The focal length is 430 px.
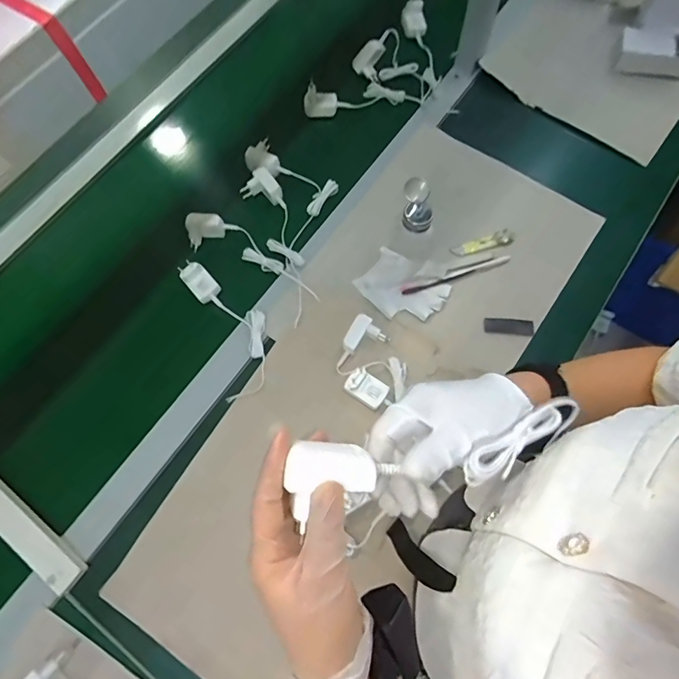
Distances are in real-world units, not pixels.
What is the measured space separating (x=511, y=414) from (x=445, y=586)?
0.19 meters

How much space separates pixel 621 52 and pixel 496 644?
3.318ft

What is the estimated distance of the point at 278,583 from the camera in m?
0.26

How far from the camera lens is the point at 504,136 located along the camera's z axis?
89.6cm

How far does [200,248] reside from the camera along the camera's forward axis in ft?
2.37

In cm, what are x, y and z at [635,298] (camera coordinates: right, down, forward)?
(70.9, -9.8, 103.2)

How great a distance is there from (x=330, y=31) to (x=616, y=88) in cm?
59.6

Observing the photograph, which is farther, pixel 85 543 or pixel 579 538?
pixel 85 543

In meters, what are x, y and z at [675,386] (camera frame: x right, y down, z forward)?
(0.248, 0.034, 0.318)

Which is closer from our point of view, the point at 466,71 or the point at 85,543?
the point at 85,543

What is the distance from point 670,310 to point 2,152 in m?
1.23

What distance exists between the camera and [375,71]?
82.3 cm

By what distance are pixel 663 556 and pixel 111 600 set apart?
59.9cm

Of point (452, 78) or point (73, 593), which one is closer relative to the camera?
point (73, 593)

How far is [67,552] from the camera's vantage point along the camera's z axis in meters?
0.57

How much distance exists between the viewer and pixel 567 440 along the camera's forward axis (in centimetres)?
30.6

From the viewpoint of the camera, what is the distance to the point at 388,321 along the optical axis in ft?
2.18

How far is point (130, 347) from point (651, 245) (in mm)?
1050

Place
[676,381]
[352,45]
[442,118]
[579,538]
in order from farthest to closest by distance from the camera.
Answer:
[352,45], [442,118], [676,381], [579,538]

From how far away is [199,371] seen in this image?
25.90 inches

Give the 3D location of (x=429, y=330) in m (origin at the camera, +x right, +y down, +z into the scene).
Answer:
(0.139, -0.015, 0.666)

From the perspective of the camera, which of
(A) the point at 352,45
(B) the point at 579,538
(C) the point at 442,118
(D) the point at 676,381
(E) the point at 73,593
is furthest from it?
(A) the point at 352,45

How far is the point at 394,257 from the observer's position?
64.9 centimetres
